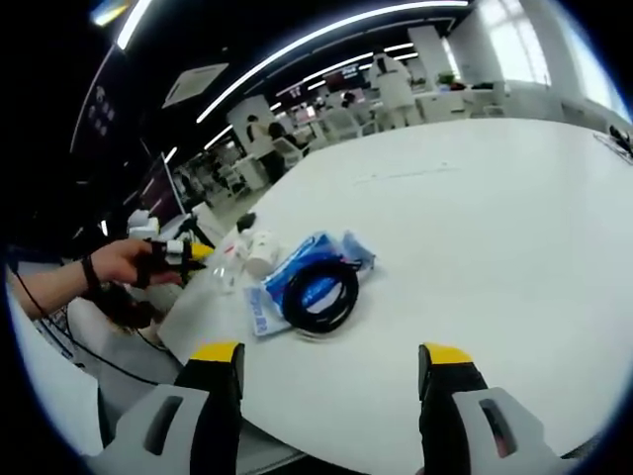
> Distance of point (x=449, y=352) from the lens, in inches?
about 3.3in
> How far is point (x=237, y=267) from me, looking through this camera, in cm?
about 47.8cm
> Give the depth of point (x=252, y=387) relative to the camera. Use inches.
about 8.7in
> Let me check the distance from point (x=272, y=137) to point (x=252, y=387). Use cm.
about 299.2cm
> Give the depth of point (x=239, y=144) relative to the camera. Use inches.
about 172.1in
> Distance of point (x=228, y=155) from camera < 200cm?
nope
